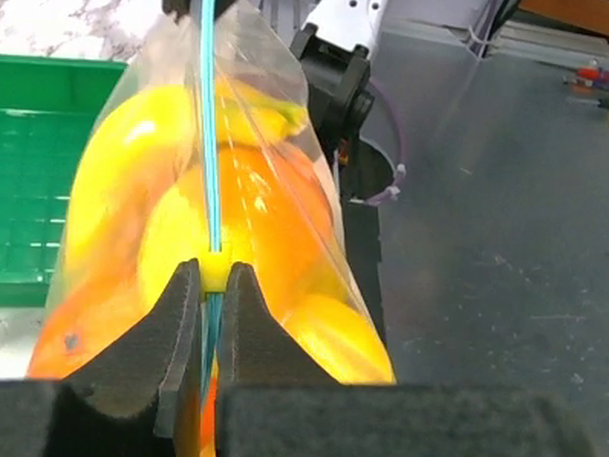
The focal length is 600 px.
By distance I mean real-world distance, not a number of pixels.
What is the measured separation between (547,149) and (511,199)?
4.37 inches

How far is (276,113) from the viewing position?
0.693ft

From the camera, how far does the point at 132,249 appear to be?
183 millimetres

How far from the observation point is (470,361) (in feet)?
1.737

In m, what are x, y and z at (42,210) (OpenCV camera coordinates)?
(-0.231, -0.016, 0.507)

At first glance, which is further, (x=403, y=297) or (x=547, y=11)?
(x=547, y=11)

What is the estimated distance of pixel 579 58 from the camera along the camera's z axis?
0.863m

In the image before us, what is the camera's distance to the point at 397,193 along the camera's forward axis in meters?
0.624

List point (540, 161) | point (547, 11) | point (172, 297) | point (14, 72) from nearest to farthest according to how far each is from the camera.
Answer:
point (172, 297)
point (14, 72)
point (540, 161)
point (547, 11)

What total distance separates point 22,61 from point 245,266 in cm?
48.2

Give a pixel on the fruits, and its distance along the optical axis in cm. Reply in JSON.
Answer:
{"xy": [256, 210], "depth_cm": 18.4}

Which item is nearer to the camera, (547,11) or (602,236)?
(602,236)

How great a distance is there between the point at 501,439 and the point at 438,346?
51.6 centimetres

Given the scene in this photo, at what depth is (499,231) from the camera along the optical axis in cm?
63.1

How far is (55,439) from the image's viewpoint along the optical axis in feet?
0.111

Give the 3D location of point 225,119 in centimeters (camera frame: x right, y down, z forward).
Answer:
(-2.5, -3.4, 18.7)

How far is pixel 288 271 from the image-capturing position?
189 mm

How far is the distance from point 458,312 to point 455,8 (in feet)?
1.511
